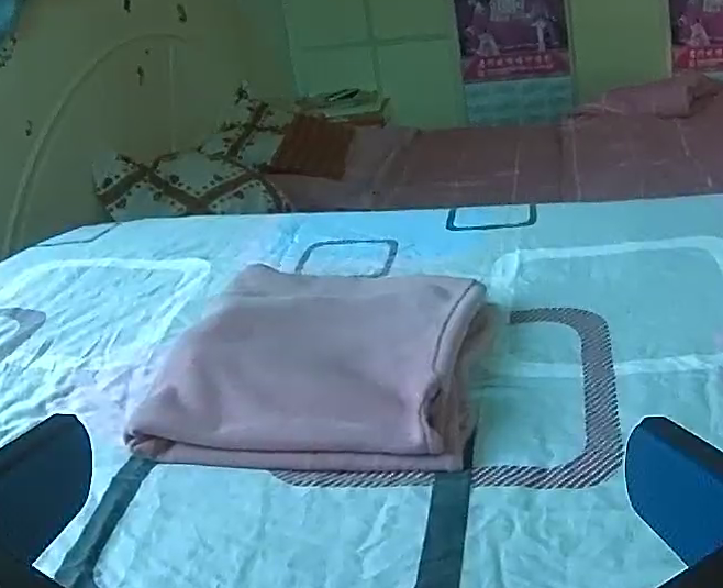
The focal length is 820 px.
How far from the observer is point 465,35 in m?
2.725

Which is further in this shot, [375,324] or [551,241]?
[551,241]

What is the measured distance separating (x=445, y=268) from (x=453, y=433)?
30.7cm

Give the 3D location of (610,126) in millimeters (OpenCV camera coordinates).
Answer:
(626, -413, 1969)

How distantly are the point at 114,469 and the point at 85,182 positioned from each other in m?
1.081

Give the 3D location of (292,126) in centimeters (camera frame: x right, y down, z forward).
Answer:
(-18.0, -43.6, 211.8)

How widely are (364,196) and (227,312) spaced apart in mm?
1285

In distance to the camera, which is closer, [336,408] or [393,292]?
[336,408]

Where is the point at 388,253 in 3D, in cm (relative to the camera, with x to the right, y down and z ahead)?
(2.9, -4.4, 89.6)

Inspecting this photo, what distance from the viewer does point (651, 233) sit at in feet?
2.729

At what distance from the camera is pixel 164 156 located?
1.719 meters

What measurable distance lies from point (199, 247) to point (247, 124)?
4.088 feet

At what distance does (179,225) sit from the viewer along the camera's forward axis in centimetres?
104.9

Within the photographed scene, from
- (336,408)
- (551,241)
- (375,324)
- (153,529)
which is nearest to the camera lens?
(153,529)

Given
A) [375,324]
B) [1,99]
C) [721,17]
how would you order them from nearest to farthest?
[375,324]
[1,99]
[721,17]

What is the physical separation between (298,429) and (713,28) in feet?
8.292

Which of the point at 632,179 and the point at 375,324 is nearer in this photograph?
the point at 375,324

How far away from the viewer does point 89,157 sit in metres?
1.545

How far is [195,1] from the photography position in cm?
201.3

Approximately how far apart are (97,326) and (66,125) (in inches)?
32.19

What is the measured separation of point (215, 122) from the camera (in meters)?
2.118

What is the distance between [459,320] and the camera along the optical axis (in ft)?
2.139

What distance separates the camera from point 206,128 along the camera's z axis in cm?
205.7
